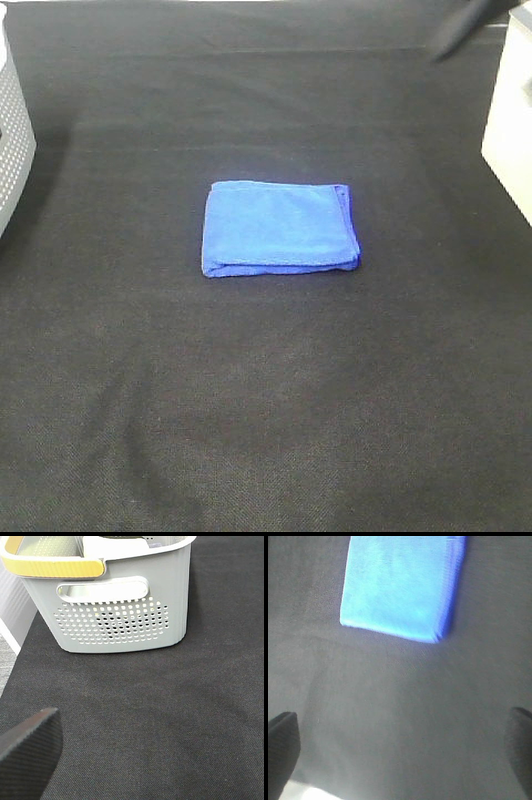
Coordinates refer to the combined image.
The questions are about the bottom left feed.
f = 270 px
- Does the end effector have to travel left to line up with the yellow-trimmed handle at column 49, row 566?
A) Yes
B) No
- A)
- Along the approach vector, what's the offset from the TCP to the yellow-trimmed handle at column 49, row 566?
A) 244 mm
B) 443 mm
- A)
